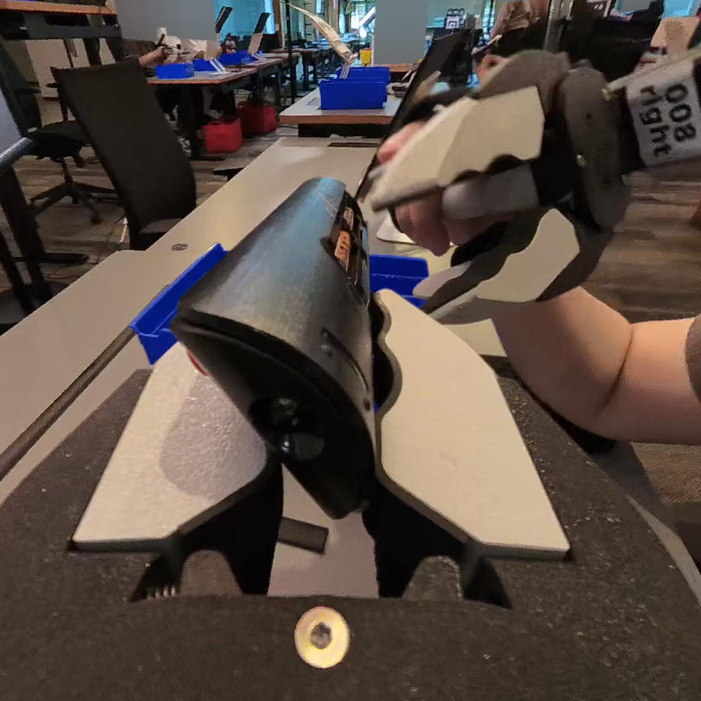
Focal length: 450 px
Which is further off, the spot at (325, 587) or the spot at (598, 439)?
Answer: The spot at (598, 439)
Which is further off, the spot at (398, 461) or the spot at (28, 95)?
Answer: The spot at (28, 95)
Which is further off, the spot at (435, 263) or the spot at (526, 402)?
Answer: The spot at (435, 263)
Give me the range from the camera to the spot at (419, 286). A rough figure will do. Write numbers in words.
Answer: Nine inches
